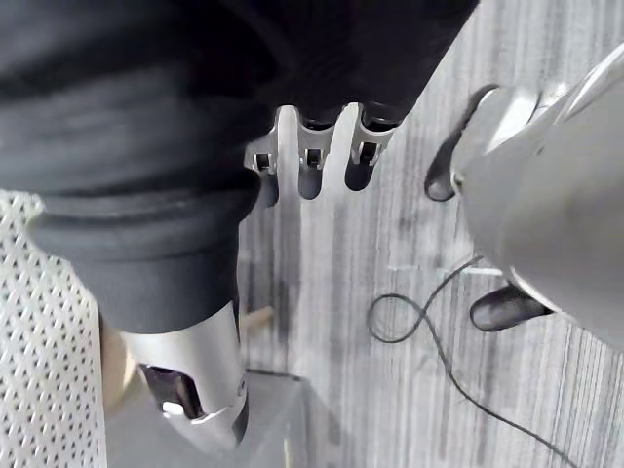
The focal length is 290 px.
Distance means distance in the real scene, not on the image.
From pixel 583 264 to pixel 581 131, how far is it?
5.5cm

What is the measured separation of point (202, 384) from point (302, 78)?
7.1 centimetres

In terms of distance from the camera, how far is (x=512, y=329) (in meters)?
0.558

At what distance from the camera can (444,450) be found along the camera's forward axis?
0.605 m

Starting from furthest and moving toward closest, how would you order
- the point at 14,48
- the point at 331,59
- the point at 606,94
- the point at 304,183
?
the point at 304,183
the point at 606,94
the point at 331,59
the point at 14,48

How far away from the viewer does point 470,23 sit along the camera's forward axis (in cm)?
53.1

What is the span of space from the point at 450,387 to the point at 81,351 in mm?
626

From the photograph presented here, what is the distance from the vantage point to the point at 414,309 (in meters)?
0.603

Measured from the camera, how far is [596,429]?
1.724 feet

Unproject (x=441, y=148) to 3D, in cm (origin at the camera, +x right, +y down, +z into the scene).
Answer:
(26.1, -18.3, 56.1)

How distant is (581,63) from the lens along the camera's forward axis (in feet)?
1.599

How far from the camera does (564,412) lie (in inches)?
21.27

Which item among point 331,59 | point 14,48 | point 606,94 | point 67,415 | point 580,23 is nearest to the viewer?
point 14,48

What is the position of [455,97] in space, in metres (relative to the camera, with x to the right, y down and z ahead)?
(0.281, -0.274, 0.546)

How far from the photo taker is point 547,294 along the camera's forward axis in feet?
0.483

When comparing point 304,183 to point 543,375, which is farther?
point 543,375

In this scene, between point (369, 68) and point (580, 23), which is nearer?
point (369, 68)

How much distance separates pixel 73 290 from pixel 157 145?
28.9 cm

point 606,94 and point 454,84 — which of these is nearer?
point 606,94

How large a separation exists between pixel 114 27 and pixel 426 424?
0.756 metres

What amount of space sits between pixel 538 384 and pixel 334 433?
1.388 feet

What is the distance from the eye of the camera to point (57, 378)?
247mm

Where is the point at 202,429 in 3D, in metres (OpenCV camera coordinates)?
(-0.025, 0.046, 0.073)
